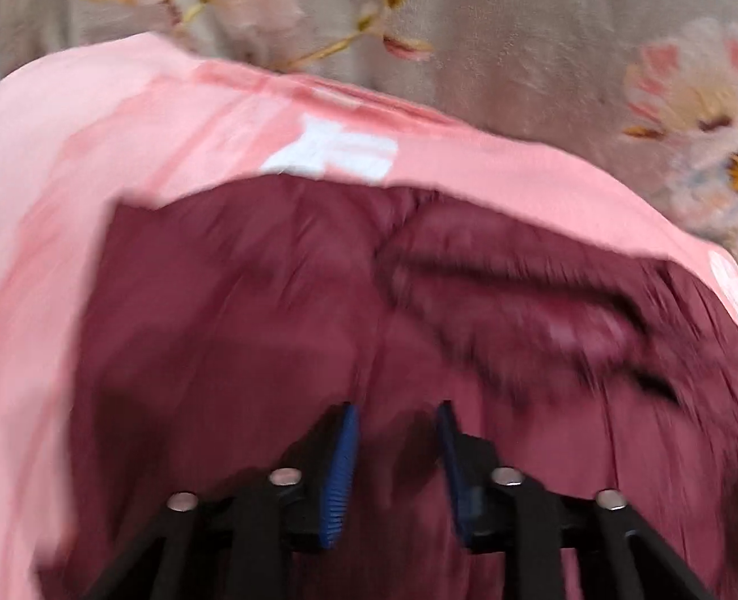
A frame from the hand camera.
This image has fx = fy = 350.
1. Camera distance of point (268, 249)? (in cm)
around 16.9 centimetres
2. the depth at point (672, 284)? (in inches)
around 8.2 inches
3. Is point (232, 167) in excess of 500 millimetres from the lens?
nope
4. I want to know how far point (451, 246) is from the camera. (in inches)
around 7.3 inches
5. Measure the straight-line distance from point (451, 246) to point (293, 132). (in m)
around 0.165 metres
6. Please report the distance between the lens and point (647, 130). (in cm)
around 25.0 centimetres
